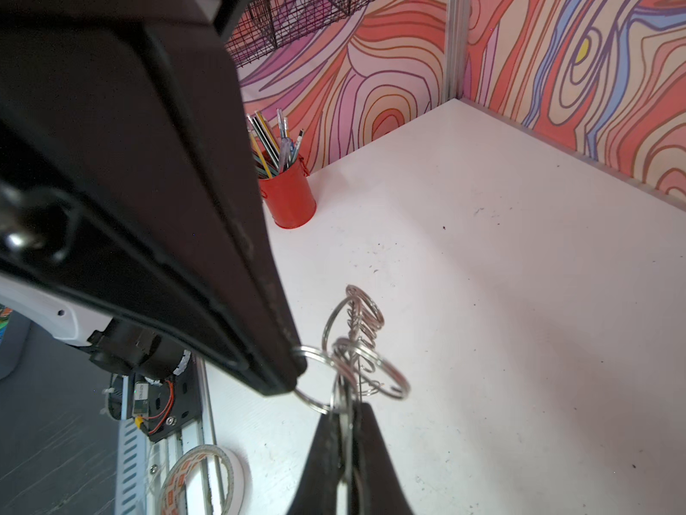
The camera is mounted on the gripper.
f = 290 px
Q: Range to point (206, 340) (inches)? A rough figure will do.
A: The camera is 3 in from point (206, 340).
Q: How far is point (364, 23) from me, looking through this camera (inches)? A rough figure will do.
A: About 22 in.
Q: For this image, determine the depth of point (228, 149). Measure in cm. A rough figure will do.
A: Close to 6 cm.
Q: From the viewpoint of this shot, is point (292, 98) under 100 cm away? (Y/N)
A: Y
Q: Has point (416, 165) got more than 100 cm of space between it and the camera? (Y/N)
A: N
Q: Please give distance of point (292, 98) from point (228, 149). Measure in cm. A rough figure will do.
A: 61 cm or so.
